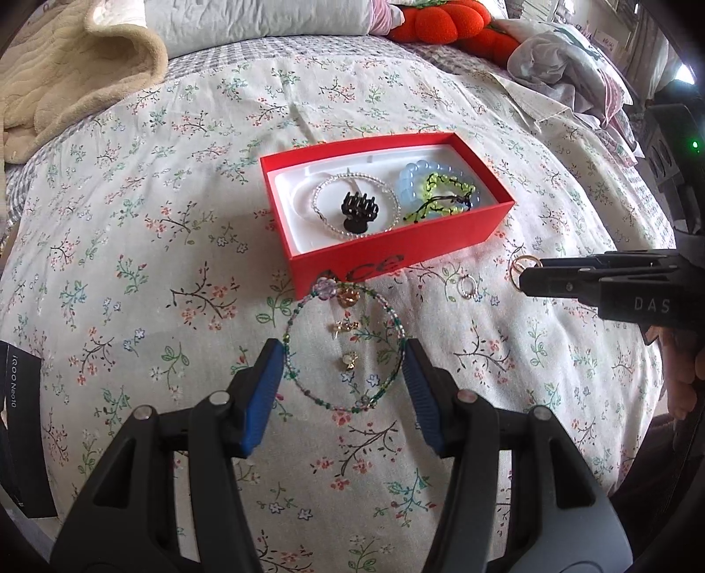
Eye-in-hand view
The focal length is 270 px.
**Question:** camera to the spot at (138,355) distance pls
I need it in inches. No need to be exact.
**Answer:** 6 inches

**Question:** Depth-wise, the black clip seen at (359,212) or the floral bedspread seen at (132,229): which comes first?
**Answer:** the black clip

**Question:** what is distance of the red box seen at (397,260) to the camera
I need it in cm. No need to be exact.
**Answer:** 19 centimeters

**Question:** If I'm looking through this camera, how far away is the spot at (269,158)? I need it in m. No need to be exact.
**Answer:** 0.18 meters

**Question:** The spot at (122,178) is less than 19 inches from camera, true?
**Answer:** yes

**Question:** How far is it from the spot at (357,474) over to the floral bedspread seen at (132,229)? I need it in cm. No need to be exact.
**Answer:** 28 centimeters

